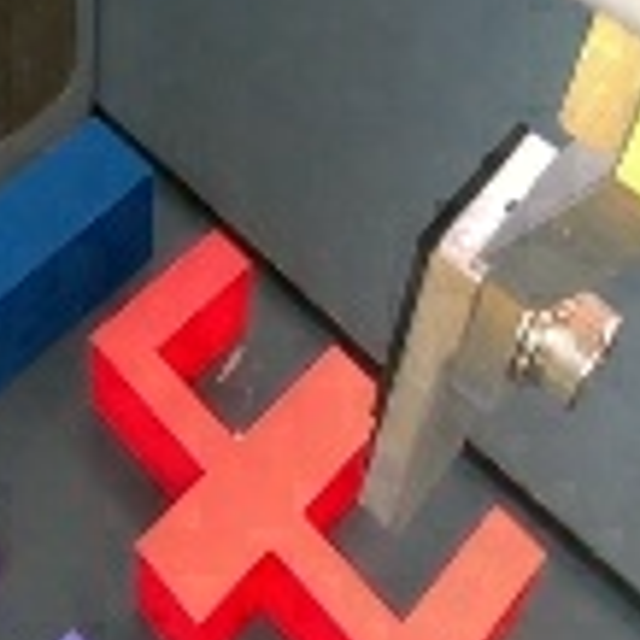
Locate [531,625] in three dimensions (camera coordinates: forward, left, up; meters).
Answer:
(0.339, -0.074, -0.081)

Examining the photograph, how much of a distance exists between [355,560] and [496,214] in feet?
0.753

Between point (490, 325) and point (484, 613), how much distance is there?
0.198m

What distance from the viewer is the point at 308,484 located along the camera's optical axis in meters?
0.317

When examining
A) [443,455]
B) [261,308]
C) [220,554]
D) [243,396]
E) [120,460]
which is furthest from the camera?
[261,308]

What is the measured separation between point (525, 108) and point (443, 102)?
0.100ft

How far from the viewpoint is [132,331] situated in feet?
1.114

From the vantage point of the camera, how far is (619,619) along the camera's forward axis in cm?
34.7

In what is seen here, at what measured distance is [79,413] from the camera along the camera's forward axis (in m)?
0.352

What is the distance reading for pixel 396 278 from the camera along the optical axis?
38.1 centimetres

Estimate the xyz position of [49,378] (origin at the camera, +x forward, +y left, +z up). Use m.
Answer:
(0.358, 0.108, -0.017)

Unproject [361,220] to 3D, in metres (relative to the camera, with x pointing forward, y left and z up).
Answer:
(0.388, -0.015, 0.030)

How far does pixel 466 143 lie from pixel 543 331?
0.847ft

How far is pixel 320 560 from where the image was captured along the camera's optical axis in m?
0.302

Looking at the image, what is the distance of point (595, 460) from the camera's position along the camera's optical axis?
0.354 m

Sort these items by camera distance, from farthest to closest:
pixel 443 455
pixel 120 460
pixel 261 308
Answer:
pixel 261 308 → pixel 120 460 → pixel 443 455

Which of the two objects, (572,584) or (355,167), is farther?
(355,167)

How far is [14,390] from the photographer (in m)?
0.353

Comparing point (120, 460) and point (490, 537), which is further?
point (120, 460)

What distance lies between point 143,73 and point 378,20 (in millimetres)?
111

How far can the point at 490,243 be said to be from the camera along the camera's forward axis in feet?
0.390

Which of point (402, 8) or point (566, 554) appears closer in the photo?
point (566, 554)

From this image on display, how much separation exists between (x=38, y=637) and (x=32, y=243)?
0.115 metres
